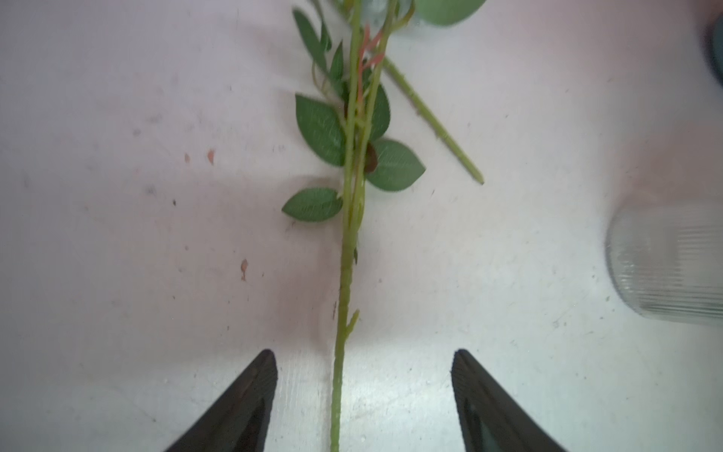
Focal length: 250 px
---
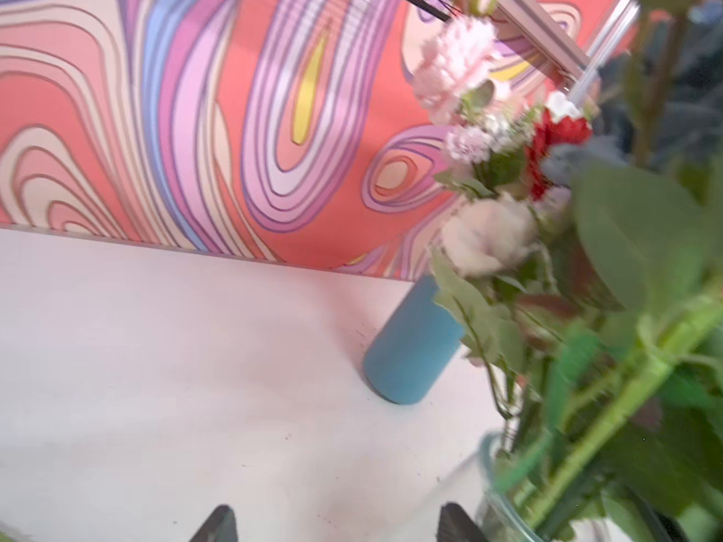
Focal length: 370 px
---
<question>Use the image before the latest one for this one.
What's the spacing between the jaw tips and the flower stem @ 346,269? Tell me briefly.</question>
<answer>Approximately 0.062 meters.</answer>
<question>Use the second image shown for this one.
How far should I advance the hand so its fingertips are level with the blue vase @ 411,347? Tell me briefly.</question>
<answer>Looks like 0.318 meters.</answer>
